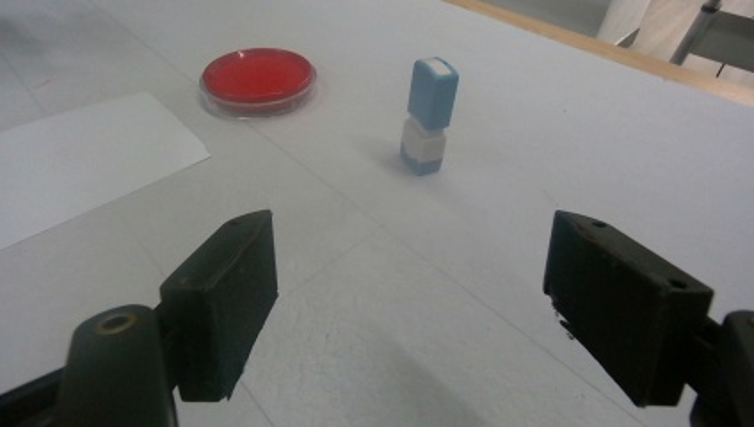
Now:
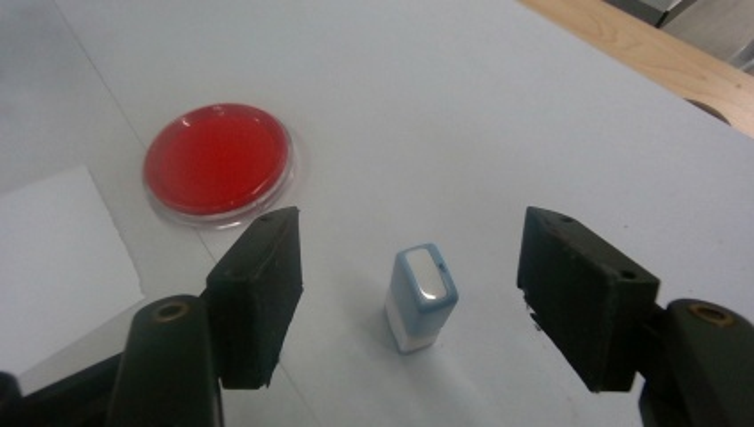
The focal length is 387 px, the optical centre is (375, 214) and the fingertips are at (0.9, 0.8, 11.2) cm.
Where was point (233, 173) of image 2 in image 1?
[272, 83]
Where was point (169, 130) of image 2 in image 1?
[222, 60]
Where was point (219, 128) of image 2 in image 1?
[259, 61]
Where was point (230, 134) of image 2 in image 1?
[267, 64]
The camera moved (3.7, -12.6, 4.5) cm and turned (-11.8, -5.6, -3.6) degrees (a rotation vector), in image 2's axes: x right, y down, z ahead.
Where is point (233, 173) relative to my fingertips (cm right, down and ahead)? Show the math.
Match in image 1: (272, 83)
Lens distortion: small
With the camera's turn undone = (272, 83) rotated by (11.8, 5.6, 3.6) degrees = (315, -16)
Disparity in y = -16 - 173 = -189 px
Pixels from centre = -16 - 214 = -230 px
Depth = (focal length * move down - pixels from centre * move ahead) / disparity = (387 * (-12.6) - (-230) * 4.5) / (-189) = (-4876.2 - (-1035)) / (-189) = -3841.2 / (-189) = 20.3 cm
Right of the camera = (x - centre x) * depth / focal length = (233 - 375) * 20.3 / 387 = -7.4 cm
Down from the camera = (y - centre y) * depth / focal length = (173 - 214) * 20.3 / 387 = -2.2 cm
From the fingertips = (right, down, depth) - fingertips = (-7.4, -2.2, 20.3) - (0.9, 0.8, 11.2) = (-8.3, -3.0, 9.1) cm
Between the fingers? no
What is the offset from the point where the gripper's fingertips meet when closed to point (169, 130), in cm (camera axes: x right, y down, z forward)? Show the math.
Match in image 1: (222, 60)
Lens distortion: small
With the camera's turn undone = (222, 60) rotated by (11.8, 5.6, 3.6) degrees = (263, -44)
Disparity in y = -44 - 130 = -174 px
Pixels from centre = -44 - 214 = -258 px
Depth = (focal length * move down - pixels from centre * move ahead) / disparity = (387 * (-12.6) - (-258) * 4.5) / (-174) = (-4876.2 - (-1161)) / (-174) = -3715.2 / (-174) = 21.4 cm
Right of the camera = (x - centre x) * depth / focal length = (169 - 375) * 21.4 / 387 = -11.4 cm
Down from the camera = (y - centre y) * depth / focal length = (130 - 214) * 21.4 / 387 = -4.6 cm
From the fingertips = (right, down, depth) - fingertips = (-11.4, -4.6, 21.4) - (0.9, 0.8, 11.2) = (-12.3, -5.4, 10.2) cm
Between the fingers? no
